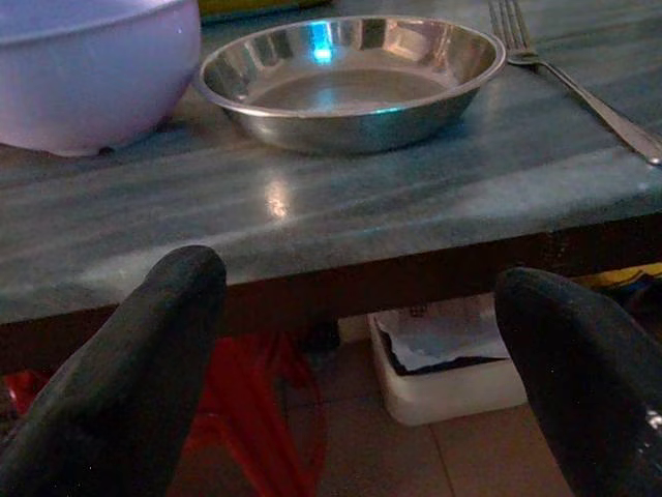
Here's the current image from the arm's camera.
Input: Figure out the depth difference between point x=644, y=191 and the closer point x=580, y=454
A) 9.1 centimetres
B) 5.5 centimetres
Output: A
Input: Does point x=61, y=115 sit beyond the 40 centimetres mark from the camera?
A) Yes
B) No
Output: B
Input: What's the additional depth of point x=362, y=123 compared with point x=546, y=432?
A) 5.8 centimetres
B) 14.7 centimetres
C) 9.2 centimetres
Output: C
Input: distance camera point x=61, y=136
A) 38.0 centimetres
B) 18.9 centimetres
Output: B
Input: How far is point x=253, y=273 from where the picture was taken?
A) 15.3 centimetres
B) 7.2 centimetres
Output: A
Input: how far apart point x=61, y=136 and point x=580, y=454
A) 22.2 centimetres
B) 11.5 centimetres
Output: A
